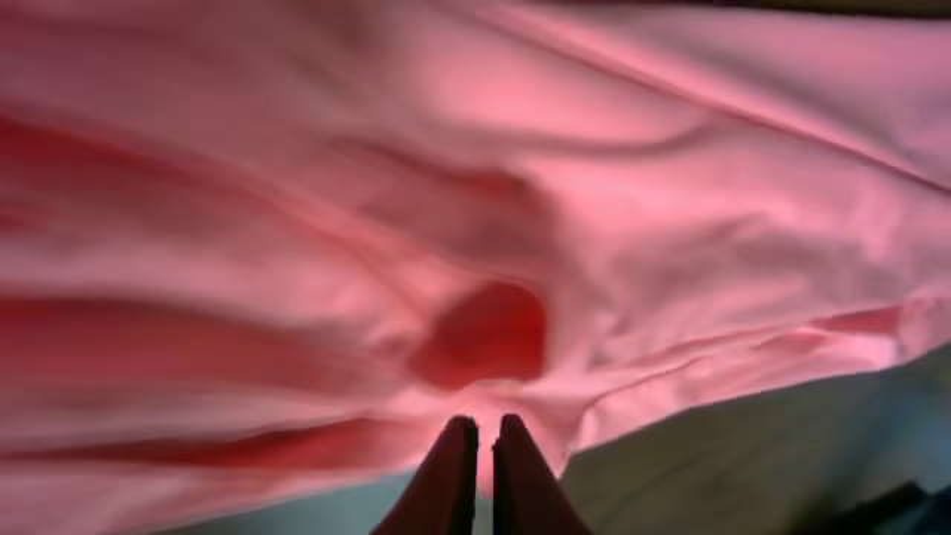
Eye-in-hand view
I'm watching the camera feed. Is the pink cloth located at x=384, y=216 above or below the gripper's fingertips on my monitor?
Above
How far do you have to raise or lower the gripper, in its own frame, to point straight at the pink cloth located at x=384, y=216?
Up 0.8 inches
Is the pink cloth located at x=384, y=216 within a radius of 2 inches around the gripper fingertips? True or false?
False
